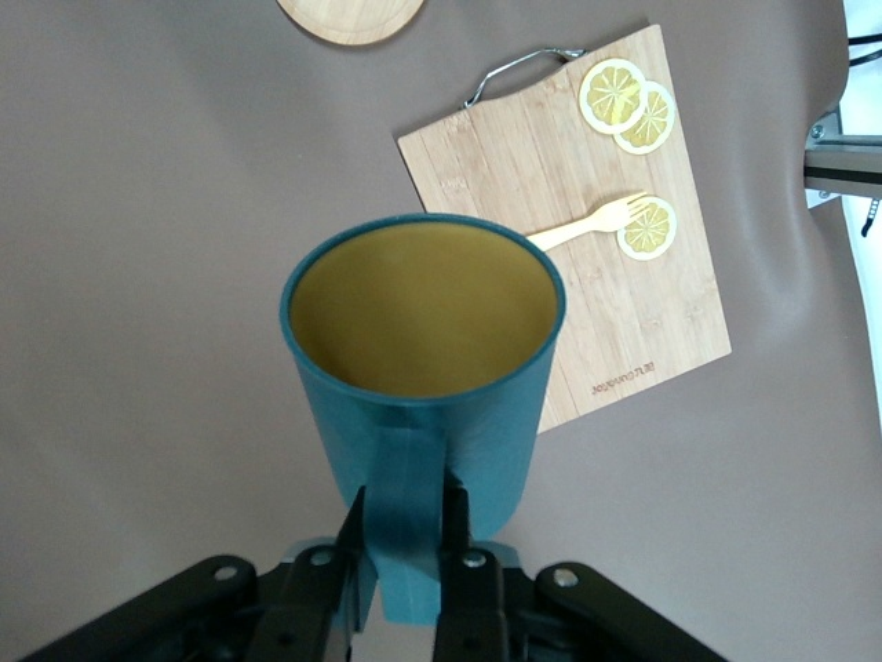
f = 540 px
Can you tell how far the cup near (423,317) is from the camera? about 20.6 centimetres
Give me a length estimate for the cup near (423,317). about 11.0 centimetres
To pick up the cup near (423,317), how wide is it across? about 7.0 centimetres
